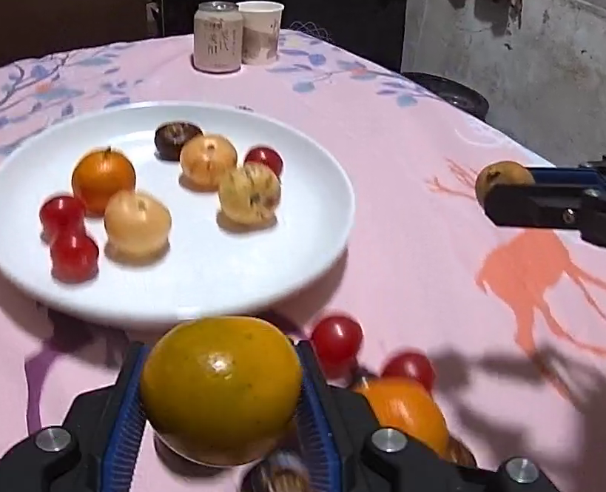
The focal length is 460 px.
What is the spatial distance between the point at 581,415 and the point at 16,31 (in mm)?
1446

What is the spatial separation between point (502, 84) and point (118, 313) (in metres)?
1.684

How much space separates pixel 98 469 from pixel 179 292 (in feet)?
0.631

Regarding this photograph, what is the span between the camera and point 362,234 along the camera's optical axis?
13.19 inches

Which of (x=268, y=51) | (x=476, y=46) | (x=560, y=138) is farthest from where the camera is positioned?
(x=476, y=46)

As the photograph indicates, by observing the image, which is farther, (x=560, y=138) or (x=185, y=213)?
(x=560, y=138)

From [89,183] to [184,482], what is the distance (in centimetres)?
20.0

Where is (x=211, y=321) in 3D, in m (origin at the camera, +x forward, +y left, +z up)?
(0.102, 0.021, -0.017)

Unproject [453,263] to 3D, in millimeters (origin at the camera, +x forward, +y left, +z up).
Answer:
(322, -112, -12)

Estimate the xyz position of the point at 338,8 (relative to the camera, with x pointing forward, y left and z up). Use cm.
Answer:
(150.5, -16.0, 85.9)

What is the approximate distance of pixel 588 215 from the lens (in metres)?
0.152

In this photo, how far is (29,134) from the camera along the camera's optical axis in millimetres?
389

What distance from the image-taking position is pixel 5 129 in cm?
39.2

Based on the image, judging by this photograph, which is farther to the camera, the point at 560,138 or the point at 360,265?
the point at 560,138

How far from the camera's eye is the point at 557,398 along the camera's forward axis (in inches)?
9.37

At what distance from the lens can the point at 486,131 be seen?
0.509 meters

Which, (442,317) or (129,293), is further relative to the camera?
(442,317)

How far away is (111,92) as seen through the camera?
482mm

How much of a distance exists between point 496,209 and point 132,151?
0.979ft

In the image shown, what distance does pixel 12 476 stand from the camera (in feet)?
0.183

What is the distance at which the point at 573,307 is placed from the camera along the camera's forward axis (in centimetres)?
30.4

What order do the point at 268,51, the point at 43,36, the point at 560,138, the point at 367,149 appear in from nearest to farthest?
1. the point at 367,149
2. the point at 268,51
3. the point at 43,36
4. the point at 560,138

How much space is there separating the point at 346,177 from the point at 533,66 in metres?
1.446
